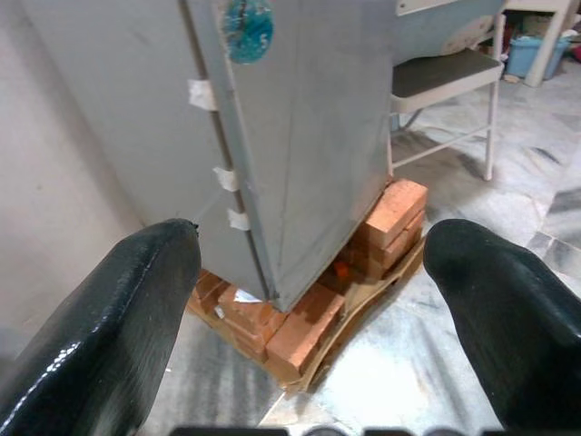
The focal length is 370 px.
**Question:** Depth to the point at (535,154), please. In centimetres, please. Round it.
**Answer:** 130 cm

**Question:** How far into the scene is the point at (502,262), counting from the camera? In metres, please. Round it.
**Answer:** 0.08 m

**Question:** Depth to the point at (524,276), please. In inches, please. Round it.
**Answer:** 3 in

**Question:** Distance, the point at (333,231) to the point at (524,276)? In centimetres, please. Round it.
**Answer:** 68 cm

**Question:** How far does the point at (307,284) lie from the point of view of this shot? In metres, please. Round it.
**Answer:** 0.73 m

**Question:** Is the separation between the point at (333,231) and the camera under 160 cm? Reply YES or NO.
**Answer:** YES

